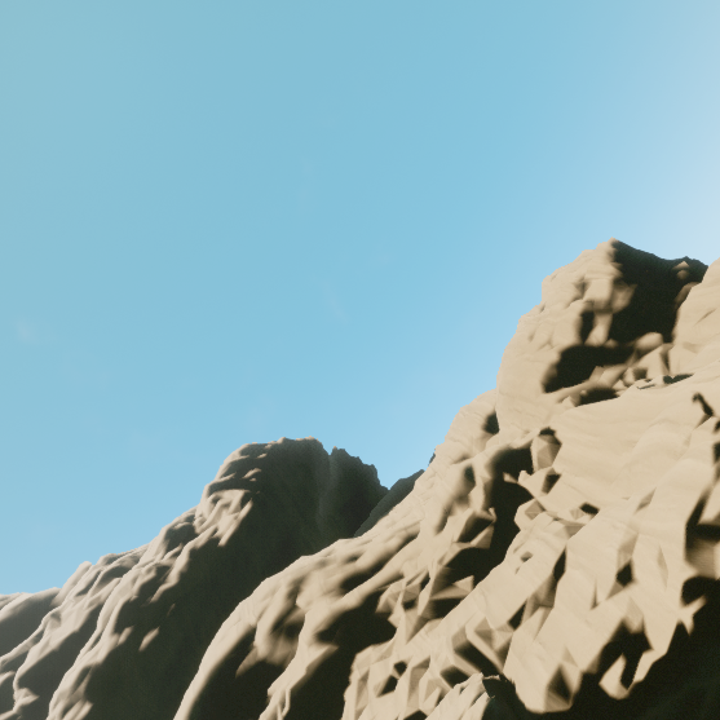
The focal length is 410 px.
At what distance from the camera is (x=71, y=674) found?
124 ft

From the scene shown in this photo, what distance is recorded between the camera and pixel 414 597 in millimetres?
19479

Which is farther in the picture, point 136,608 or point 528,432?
point 136,608

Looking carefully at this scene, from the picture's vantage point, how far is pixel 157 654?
36.9m

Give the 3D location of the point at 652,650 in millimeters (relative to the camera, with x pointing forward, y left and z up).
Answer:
(10142, -7431, -7428)

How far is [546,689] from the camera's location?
430 inches

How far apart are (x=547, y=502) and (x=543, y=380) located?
759 centimetres

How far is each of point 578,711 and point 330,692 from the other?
13.3m

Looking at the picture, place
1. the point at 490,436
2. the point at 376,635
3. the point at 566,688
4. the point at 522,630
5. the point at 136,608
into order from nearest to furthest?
the point at 566,688 → the point at 522,630 → the point at 376,635 → the point at 490,436 → the point at 136,608

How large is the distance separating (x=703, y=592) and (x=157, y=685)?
44.2 metres

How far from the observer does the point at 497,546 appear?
19.1 meters

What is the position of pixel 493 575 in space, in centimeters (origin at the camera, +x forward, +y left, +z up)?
(1656, -547, -891)

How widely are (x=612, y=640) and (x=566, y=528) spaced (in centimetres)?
469

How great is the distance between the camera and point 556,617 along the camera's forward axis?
12706 millimetres

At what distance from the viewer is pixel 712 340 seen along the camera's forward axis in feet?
59.1

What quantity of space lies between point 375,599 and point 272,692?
7.63m

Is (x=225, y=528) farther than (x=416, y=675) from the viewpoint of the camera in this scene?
Yes

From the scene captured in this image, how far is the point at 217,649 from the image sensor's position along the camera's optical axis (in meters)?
24.7

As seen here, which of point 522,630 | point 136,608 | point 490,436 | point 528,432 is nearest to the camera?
point 522,630

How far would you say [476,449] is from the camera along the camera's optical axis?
33868 millimetres

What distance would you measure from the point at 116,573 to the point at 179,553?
1965 cm

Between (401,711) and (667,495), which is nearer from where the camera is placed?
(667,495)

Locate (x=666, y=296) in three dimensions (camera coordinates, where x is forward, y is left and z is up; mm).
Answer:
(23474, -17431, 3508)
